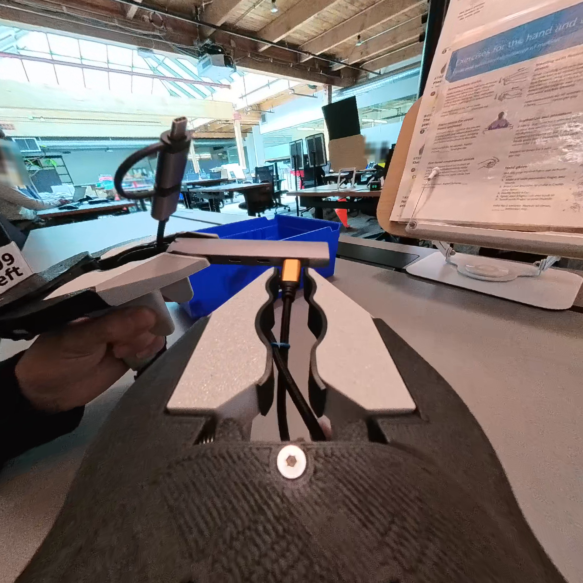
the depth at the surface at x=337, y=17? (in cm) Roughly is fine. 478 centimetres from the camera.
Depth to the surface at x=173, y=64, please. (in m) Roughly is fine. Maybe 4.99 metres.
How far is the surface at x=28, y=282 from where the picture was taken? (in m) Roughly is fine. Approximately 0.18 metres.
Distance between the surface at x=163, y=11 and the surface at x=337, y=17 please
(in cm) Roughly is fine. ~328 centimetres
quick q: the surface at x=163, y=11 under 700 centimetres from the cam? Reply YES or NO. YES
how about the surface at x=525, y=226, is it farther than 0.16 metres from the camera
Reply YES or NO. YES
